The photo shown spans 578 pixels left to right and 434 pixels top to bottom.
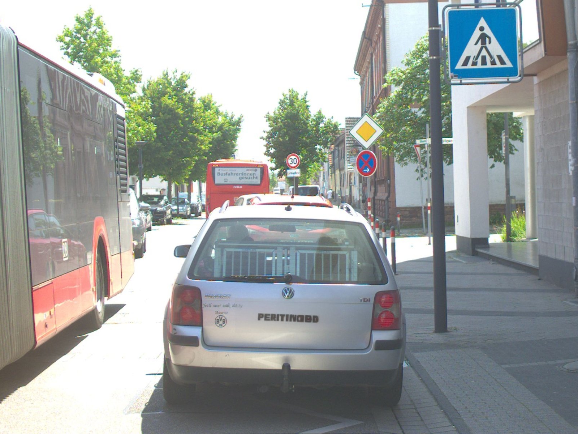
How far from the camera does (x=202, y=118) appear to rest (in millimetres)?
74182

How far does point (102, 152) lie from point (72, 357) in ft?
15.4

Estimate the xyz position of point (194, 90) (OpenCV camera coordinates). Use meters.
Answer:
(-5.73, -7.58, 74.94)

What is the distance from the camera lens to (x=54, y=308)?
34.8ft

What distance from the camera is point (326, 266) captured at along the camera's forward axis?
813 cm

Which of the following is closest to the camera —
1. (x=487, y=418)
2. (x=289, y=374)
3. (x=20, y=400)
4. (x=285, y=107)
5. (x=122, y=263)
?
(x=289, y=374)

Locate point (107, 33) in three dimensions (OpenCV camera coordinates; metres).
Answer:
(-7.45, -7.46, 50.92)

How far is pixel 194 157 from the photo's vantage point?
74902 millimetres

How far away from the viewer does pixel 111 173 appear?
636 inches

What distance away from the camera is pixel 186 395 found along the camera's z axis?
8.60 meters

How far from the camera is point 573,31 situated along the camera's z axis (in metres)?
15.8

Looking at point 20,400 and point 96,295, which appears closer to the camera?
point 20,400

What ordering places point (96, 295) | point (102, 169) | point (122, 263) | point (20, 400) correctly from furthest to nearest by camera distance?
point (102, 169) → point (122, 263) → point (96, 295) → point (20, 400)

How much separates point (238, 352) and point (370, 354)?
86 centimetres

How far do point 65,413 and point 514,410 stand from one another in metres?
3.21

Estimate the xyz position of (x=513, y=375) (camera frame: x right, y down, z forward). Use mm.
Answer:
(1876, 1315, 10342)

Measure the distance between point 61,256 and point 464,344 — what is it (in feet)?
13.4

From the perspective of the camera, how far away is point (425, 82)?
1671 inches

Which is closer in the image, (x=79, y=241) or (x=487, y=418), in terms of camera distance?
(x=487, y=418)

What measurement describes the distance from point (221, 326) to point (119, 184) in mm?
7561

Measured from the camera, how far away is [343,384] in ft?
26.0

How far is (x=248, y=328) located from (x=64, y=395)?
2.35 metres

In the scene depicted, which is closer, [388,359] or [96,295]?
[388,359]
